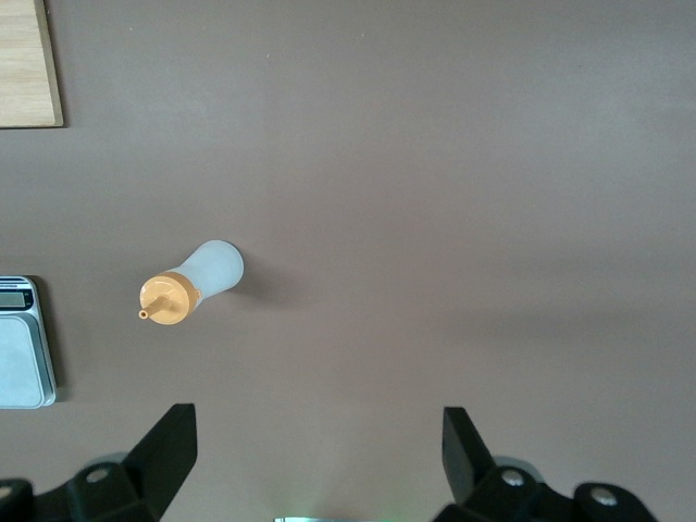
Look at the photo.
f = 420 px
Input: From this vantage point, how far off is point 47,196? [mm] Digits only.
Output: 576
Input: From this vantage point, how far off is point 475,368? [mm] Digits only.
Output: 598
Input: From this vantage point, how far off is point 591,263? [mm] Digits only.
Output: 553
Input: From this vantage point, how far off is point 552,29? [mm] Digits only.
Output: 492
